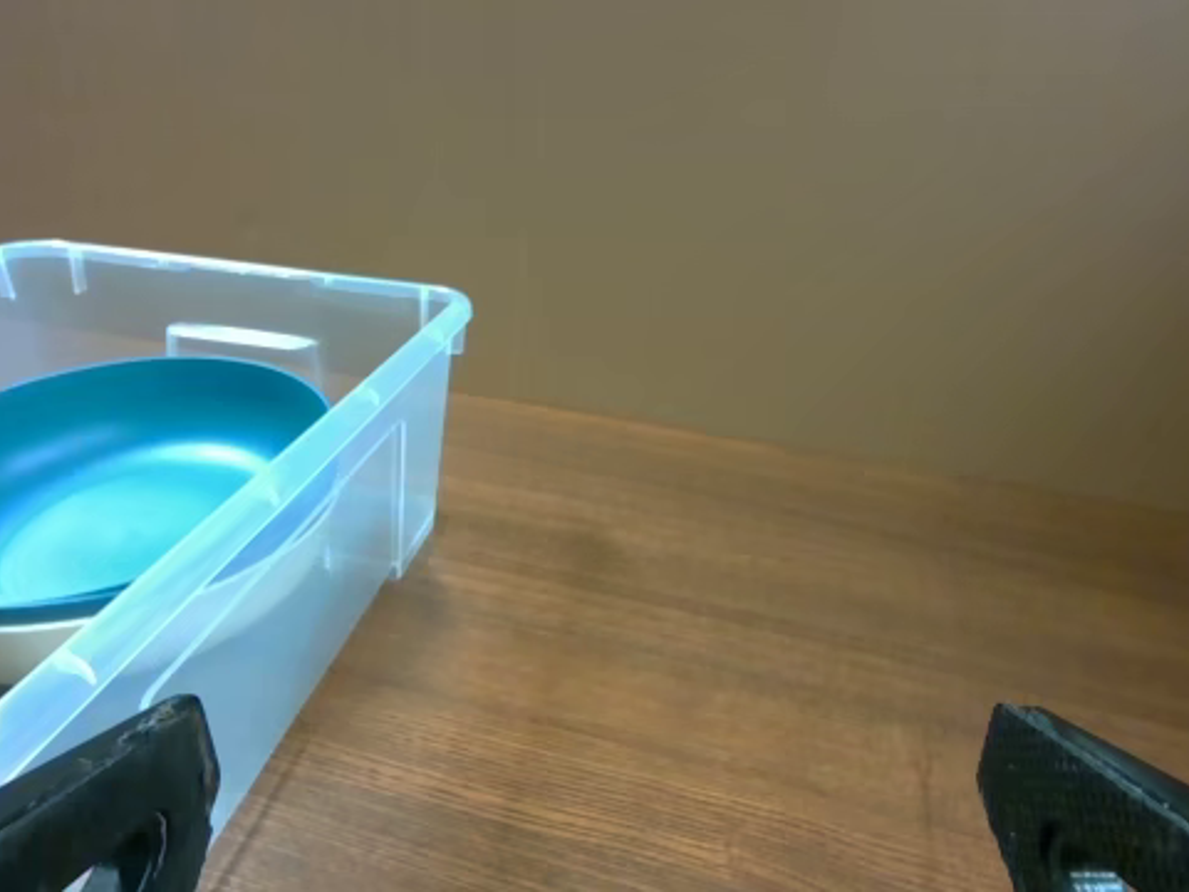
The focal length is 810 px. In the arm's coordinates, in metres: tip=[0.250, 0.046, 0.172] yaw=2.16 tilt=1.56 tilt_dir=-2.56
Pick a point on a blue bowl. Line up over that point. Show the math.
Blue bowl: pixel (50, 484)
Spot straight below the gripper: below the picture
Gap right in the picture ≈ -0.277 m
Gap up in the picture ≈ 0.284 m
Picture right, in the arm's axes = (cos(yaw), sin(yaw)) = (cos(2.16), sin(2.16)) = (-0.556, 0.831)
Picture up, in the arm's axes = (-sin(yaw), cos(yaw)) = (-0.831, -0.556)
Move = gap right × picture right + gap up × picture up = -0.277 × (-0.556, 0.831) + 0.284 × (-0.831, -0.556) = (-0.082, -0.388) m
Goal = tip + move = (0.250, 0.046) + (-0.082, -0.388) = (0.168, -0.342) m
Distance to move = √((-0.082)² + (-0.388)²) = 0.397 m
Already lined up (within 0.02 m)? 0.397 ≥ 0.02, so no
